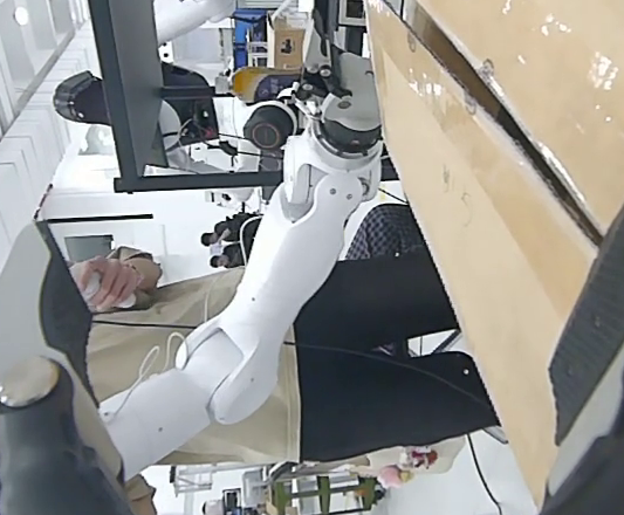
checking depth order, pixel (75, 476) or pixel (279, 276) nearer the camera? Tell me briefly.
Pixel (75, 476) is closer.
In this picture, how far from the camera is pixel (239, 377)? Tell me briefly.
27.3 inches.
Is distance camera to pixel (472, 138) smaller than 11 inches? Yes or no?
yes
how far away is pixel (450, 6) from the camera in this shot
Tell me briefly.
Somewhere near 7.9 inches.
